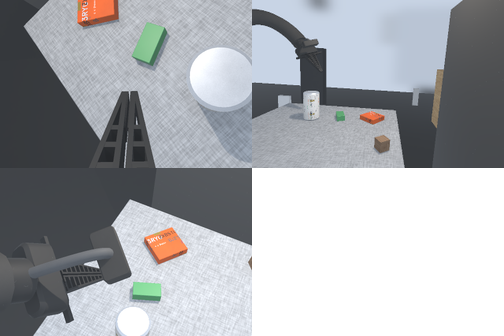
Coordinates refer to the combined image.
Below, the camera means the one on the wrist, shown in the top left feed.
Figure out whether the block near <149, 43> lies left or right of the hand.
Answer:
Right
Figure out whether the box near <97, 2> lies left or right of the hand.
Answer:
Left
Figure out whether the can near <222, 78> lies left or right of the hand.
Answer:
Right
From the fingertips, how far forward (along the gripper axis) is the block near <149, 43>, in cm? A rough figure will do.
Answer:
20 centimeters
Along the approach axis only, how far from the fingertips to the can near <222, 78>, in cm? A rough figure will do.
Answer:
6 centimeters
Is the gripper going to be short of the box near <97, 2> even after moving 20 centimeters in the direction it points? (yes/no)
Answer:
Yes
